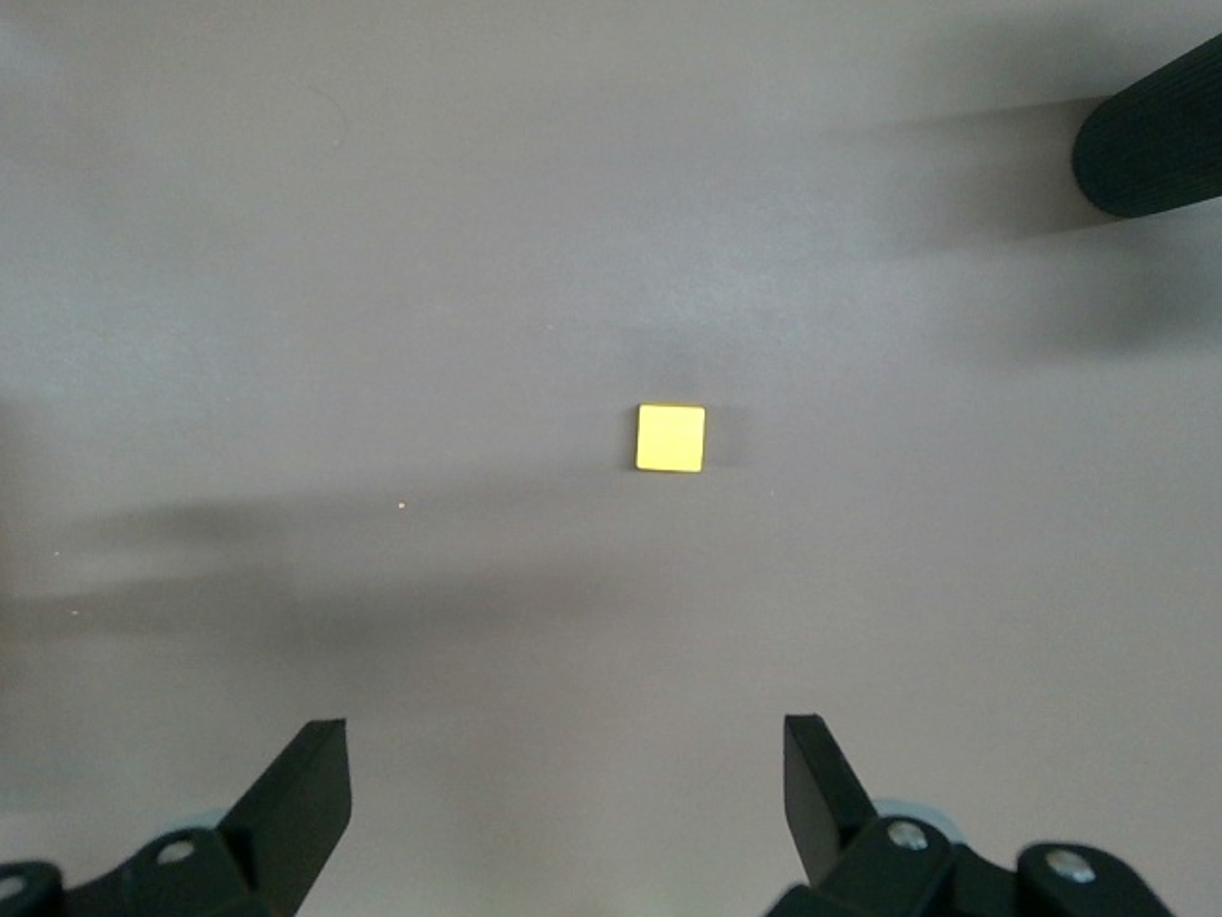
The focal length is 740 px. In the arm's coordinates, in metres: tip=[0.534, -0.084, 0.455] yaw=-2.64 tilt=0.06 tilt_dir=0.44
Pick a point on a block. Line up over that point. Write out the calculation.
Block: pixel (671, 438)
Where the gripper would land: (628, 471)
Offset right in the picture ≈ 0.034 m
Offset up in the picture ≈ 0.031 m
Picture right, in the arm's axes = (cos(yaw), sin(yaw)) = (cos(-2.64), sin(-2.64)) = (-0.877, -0.481)
Picture up, in the arm's axes = (-sin(yaw), cos(yaw)) = (0.481, -0.877)
Move = offset right · picture right + offset up · picture up = 0.034 · (-0.877, -0.481) + 0.031 · (0.481, -0.877) = (-0.015, -0.044) m
New position = tip + move = (0.534, -0.084) + (-0.015, -0.044) = (0.519, -0.128) m
Length of the move = √((-0.015)² + (-0.044)²) = 0.046 m
Lined up to begin with (within 0.02 m)? 0.046 ≥ 0.02, so no
